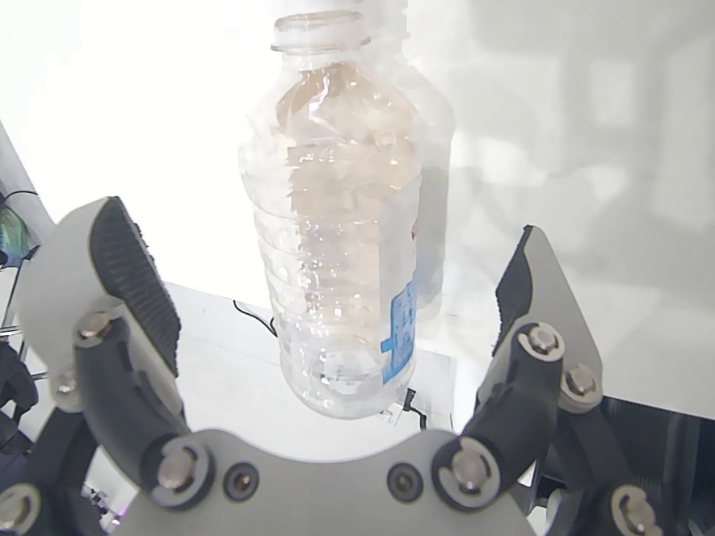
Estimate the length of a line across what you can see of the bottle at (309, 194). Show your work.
Actual size ≈ 7.9 cm
Endpoints: (249, 198), (419, 187)
Size in the image = sqrt((419 - 249)^2 + (198 - 187)^2) = 170 px
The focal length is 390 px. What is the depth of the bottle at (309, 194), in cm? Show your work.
Distance = focal length * actual size / size in the image = 390 * 7.9 / 170 = 18.1 cm
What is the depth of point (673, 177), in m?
0.130
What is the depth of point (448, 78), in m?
0.142
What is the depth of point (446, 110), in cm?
14.8
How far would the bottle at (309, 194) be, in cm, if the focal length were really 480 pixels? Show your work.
Distance = focal length * actual size / size in the image = 480 * 7.9 / 170 = 22.3 cm
